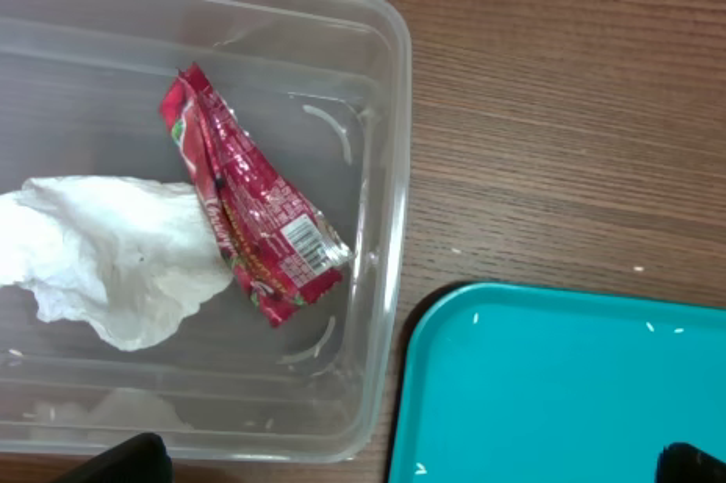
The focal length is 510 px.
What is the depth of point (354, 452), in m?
0.205
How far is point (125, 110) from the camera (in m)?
0.279
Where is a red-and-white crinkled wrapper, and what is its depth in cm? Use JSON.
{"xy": [285, 252], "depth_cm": 27.9}
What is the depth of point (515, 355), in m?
0.315
